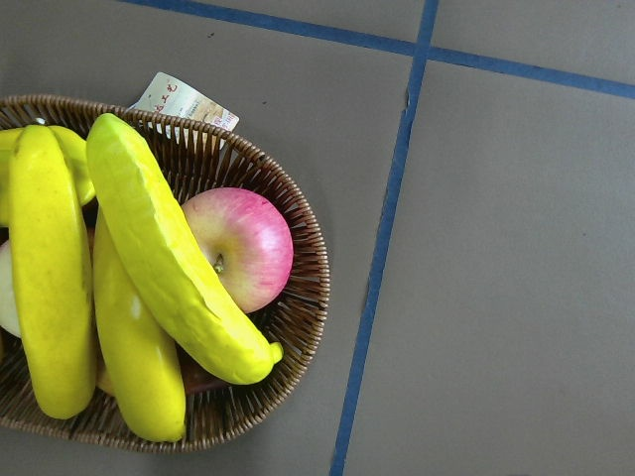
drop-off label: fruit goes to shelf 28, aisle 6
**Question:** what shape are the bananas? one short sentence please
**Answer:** they're long and thick with rounded ends.

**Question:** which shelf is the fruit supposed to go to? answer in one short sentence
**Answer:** the fruit goes to shelf 28.

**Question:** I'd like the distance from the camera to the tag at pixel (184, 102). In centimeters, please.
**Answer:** It's about 34.1 centimeters away.

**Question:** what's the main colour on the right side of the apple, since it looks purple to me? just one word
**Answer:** pink

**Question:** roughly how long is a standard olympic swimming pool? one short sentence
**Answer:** an olympic pool is 50 metres long.

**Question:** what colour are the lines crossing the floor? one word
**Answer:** blue

